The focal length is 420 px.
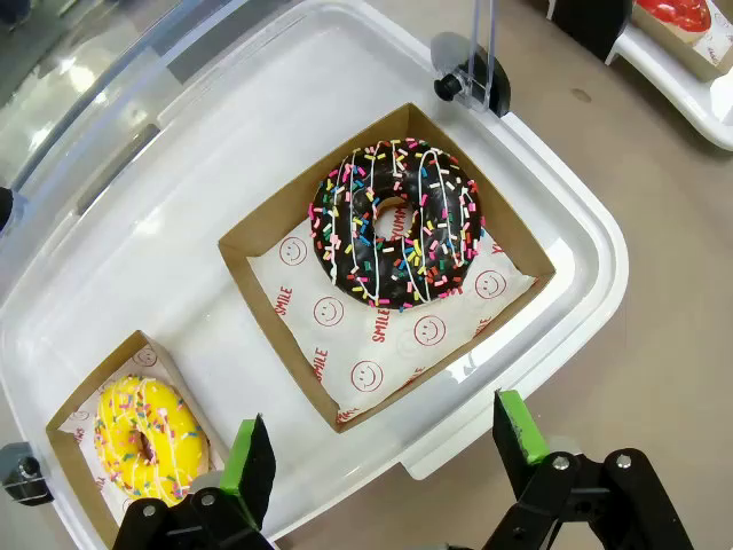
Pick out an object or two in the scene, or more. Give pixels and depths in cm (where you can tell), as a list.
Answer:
- yellow sprinkled donut (147,438): 22.3 cm
- chocolate sprinkled donut (397,224)

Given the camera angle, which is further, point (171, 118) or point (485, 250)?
point (171, 118)

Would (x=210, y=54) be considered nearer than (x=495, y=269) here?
No

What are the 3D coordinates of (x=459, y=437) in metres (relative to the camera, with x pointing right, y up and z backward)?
(0.050, -0.082, -0.204)

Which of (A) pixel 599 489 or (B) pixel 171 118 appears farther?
(B) pixel 171 118

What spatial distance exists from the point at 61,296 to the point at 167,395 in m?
0.159

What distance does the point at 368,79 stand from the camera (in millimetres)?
264

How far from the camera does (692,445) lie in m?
0.199

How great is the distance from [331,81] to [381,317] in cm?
16.8

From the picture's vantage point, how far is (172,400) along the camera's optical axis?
22.5 centimetres

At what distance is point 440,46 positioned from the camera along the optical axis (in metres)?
0.200

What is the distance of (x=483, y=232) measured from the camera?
0.770 ft

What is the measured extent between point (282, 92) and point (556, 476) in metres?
0.284

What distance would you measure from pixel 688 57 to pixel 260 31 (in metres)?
0.328

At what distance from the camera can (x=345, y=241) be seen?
8.33 inches

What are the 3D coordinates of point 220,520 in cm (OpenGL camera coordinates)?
(-3.4, -5.7, -8.3)

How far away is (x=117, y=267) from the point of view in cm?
27.6

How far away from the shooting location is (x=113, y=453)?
8.76 inches
